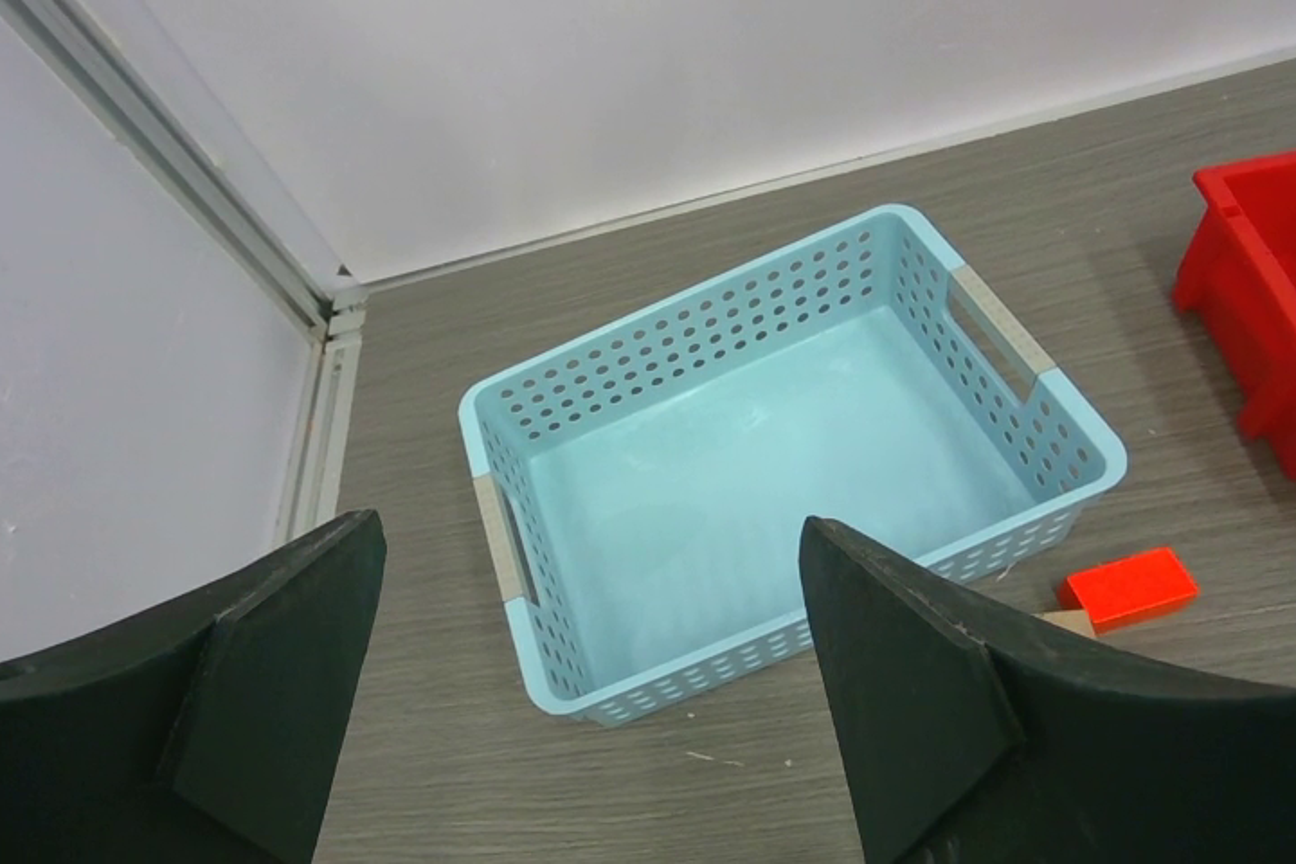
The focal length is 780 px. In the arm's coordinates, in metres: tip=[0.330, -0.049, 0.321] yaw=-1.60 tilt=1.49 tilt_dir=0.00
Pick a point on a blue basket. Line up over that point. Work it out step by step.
Blue basket: at (776, 468)
Where the gripper would land: (760, 805)
Offset right in the picture ≈ 0.033 m
Offset up in the picture ≈ 0.187 m
Picture right, in the arm's axes = (cos(yaw), sin(yaw)) = (cos(-1.60), sin(-1.60)) = (-0.029, -1.000)
Picture up, in the arm's axes = (-sin(yaw), cos(yaw)) = (1.000, -0.029)
Move = offset right × picture right + offset up × picture up = 0.033 × (-0.029, -1.000) + 0.187 × (1.000, -0.029) = (0.186, -0.038) m
Goal = tip + move = (0.330, -0.049) + (0.186, -0.038) = (0.516, -0.087) m
Length of the move = √(0.186² + (-0.038)²) = 0.190 m
Already lined up (within 0.02 m)? 0.190 ≥ 0.02, so no
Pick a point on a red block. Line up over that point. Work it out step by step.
Red block: at (1127, 587)
Where the gripper would land: (760, 805)
Offset right in the picture ≈ 0.189 m
Offset up in the picture ≈ 0.082 m
Picture right, in the arm's axes = (cos(yaw), sin(yaw)) = (cos(-1.60), sin(-1.60)) = (-0.029, -1.000)
Picture up, in the arm's axes = (-sin(yaw), cos(yaw)) = (1.000, -0.029)
Move = offset right × picture right + offset up × picture up = 0.189 × (-0.029, -1.000) + 0.082 × (1.000, -0.029) = (0.077, -0.191) m
Goal = tip + move = (0.330, -0.049) + (0.077, -0.191) = (0.407, -0.240) m
Length of the move = √(0.077² + (-0.191)²) = 0.206 m
Already lined up (within 0.02 m)? 0.206 ≥ 0.02, so no
